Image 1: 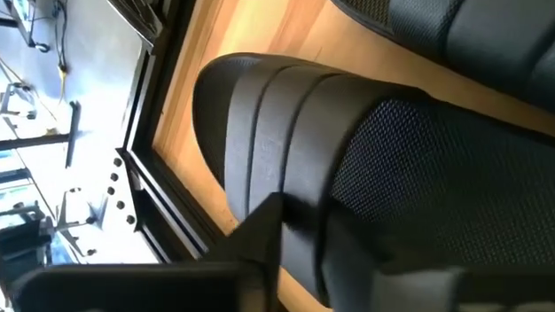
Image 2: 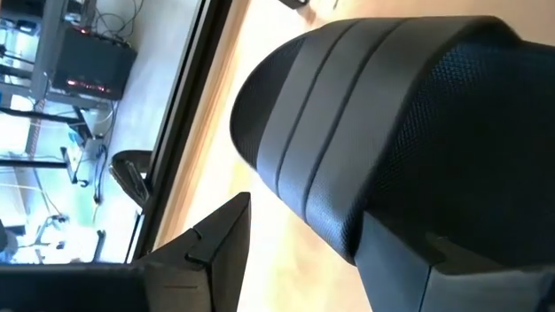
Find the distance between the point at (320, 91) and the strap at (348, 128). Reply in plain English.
It comes to 2.0 centimetres.
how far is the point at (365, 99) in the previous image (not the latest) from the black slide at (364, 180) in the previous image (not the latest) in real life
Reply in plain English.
Best guess: 2.4 centimetres.
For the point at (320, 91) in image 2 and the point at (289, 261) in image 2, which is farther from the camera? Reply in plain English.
Probably the point at (289, 261) in image 2.
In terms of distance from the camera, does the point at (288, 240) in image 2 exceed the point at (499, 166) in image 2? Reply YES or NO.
YES
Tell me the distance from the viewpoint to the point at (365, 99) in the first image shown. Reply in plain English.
It's 8.3 centimetres away.
